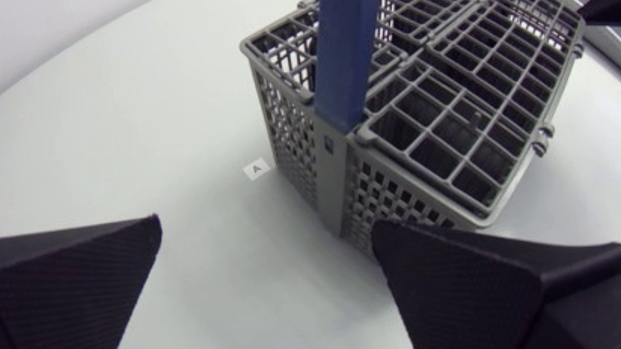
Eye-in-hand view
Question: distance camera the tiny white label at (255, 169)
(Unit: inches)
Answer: Around 10.5 inches

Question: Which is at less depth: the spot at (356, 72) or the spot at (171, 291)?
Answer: The spot at (356, 72)

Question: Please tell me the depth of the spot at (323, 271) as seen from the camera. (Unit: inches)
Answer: Around 8.8 inches

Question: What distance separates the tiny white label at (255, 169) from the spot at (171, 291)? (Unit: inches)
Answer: Around 4.5 inches

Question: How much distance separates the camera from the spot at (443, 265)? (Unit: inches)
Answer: Around 2.9 inches

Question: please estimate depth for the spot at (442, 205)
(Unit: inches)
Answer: Around 4.9 inches

